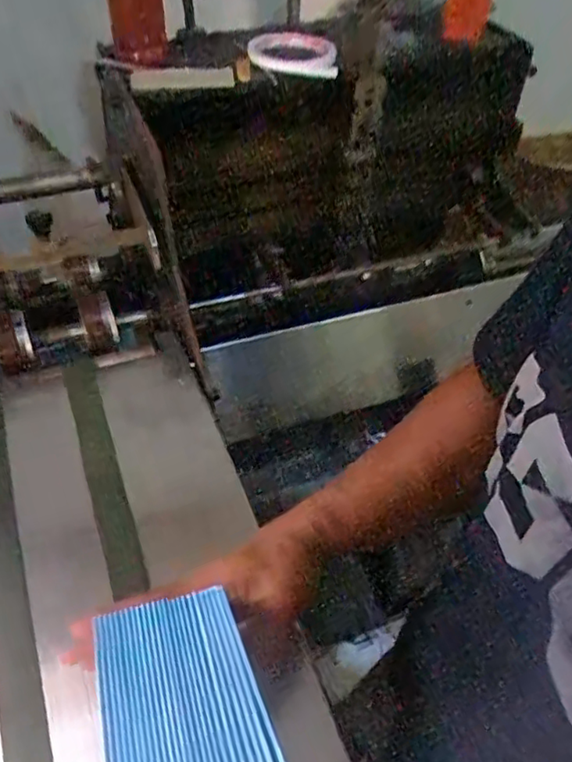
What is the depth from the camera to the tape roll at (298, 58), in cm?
67.1
